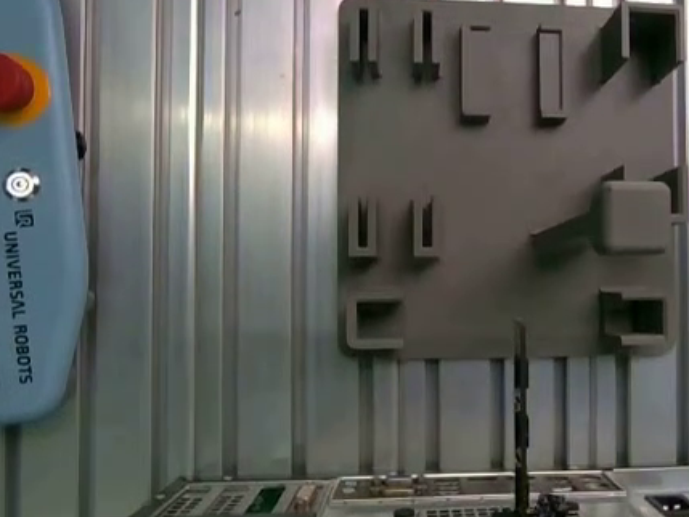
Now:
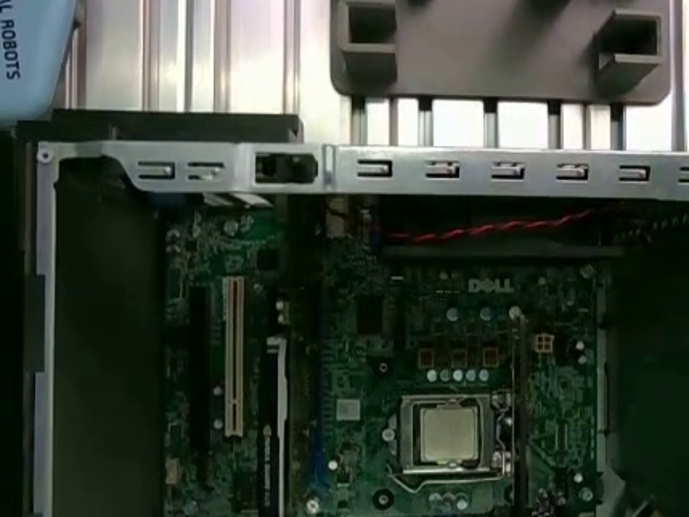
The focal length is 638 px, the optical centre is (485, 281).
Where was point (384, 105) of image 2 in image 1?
[392, 366]
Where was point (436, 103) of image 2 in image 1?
[442, 363]
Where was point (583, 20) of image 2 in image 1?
[588, 275]
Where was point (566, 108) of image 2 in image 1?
[571, 360]
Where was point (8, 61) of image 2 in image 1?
[21, 366]
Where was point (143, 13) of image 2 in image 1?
[151, 286]
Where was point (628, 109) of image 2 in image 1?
[633, 360]
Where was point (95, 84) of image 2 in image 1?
[105, 359]
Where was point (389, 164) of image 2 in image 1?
out of view
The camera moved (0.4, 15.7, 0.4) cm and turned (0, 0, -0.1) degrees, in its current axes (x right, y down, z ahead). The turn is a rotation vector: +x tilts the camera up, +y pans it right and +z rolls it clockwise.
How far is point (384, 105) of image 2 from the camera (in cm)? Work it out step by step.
Same point in image 1: (392, 366)
Lens distortion: small
Without the rotation = (392, 366) rotated by (0, 0, 0.1) degrees = (392, 366)
Shift in y = 366 - 105 = 261 px
Pixels from centre = 366 - 281 = 85 px
Depth = (focal length * move down - pixels from centre * move ahead) / shift = (638 * 15.7 - 85 * 0.4) / 261 = (10016.6 - 34) / 261 = 9982.6 / 261 = 38.2 cm
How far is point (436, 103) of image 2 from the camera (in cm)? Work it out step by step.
Same point in image 1: (442, 363)
Lens distortion: small
Without the rotation = (442, 363) rotated by (0, 0, 0.1) degrees = (442, 363)
Shift in y = 363 - 103 = 260 px
Pixels from centre = 363 - 281 = 82 px
Depth = (focal length * move down - pixels from centre * move ahead) / shift = (638 * 15.7 - 82 * 0.4) / 260 = (10016.6 - 32.8) / 260 = 9983.8 / 260 = 38.4 cm
